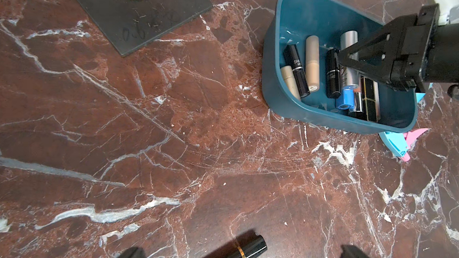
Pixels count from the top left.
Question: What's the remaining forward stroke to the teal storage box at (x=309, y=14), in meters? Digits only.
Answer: 0.285

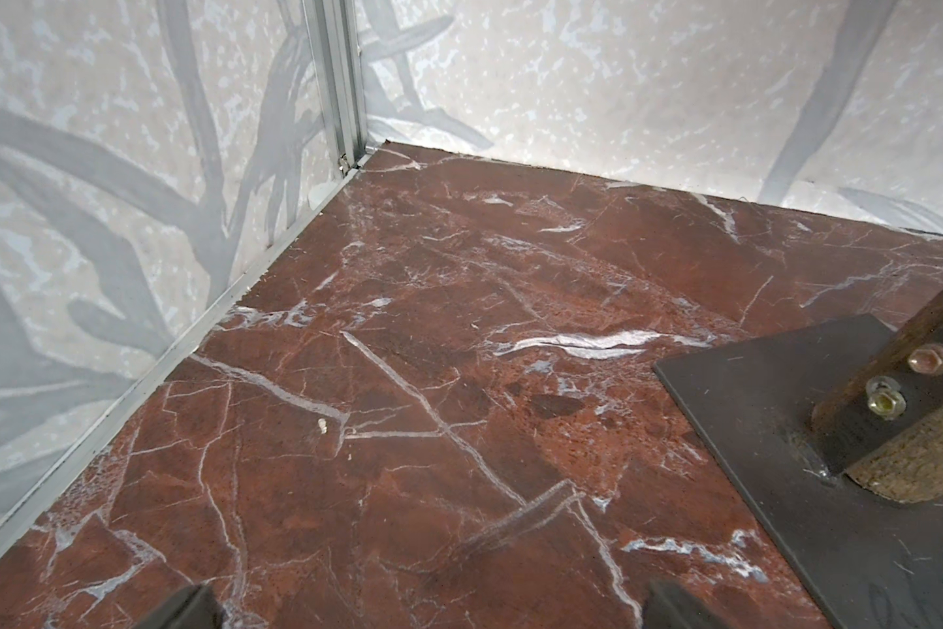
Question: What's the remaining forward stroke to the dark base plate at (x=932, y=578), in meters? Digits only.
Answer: 0.054

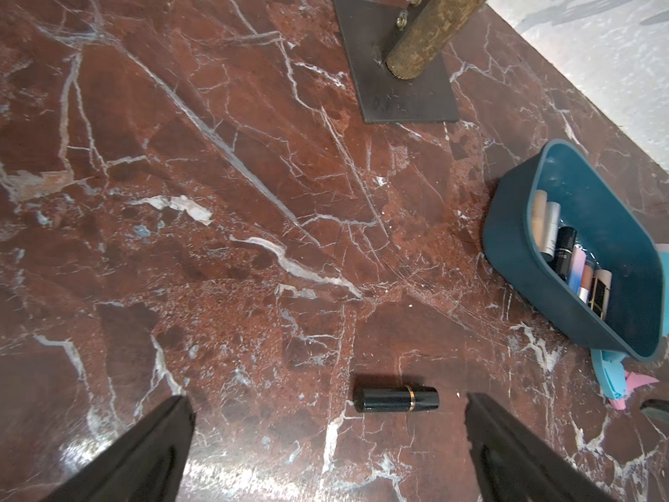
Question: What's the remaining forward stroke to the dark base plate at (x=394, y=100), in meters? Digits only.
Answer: 0.293

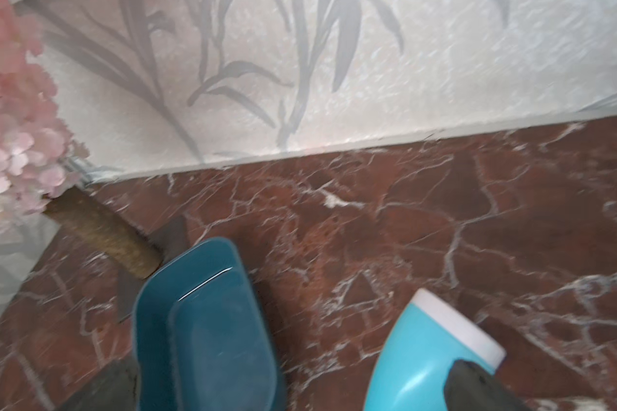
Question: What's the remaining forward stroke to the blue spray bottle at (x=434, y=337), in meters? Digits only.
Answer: 0.134

